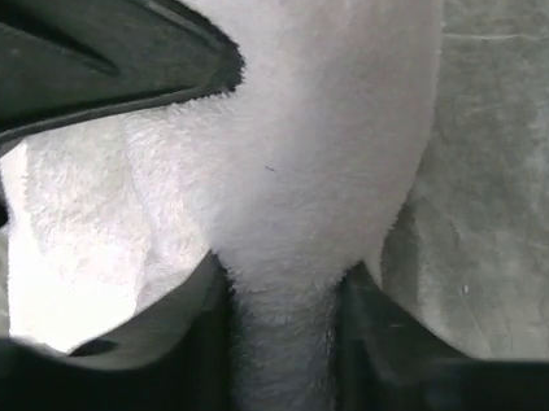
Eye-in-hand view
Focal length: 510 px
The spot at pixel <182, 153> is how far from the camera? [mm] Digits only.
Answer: 140
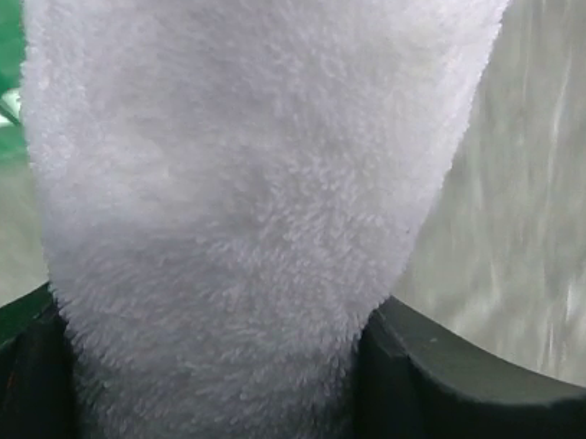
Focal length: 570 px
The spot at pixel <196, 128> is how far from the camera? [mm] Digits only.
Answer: 70
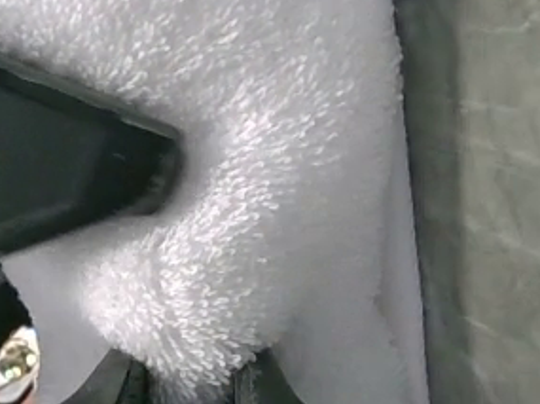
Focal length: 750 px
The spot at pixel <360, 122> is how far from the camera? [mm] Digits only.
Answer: 125
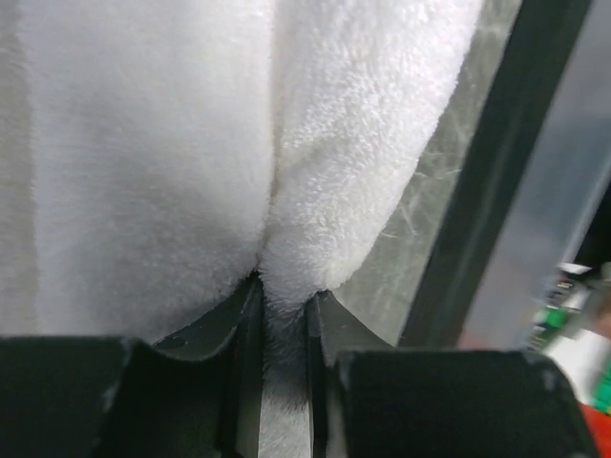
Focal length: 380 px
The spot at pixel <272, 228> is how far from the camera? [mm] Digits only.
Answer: 116
